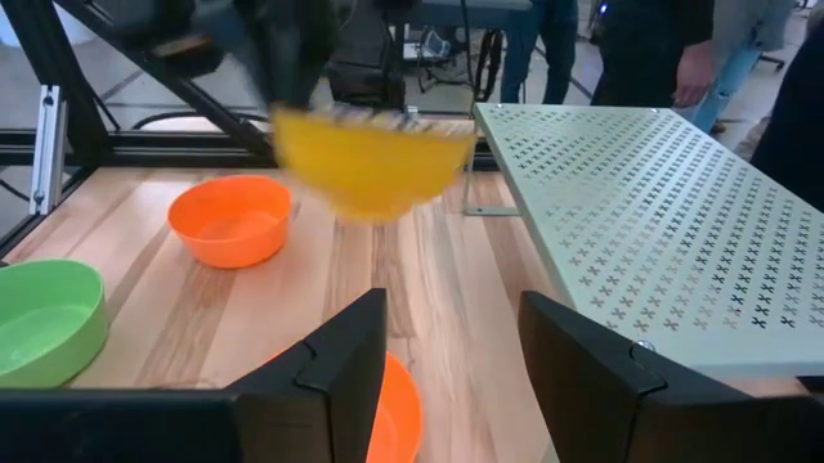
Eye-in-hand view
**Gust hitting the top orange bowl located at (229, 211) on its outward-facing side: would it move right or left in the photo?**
right

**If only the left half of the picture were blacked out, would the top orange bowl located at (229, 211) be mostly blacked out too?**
yes

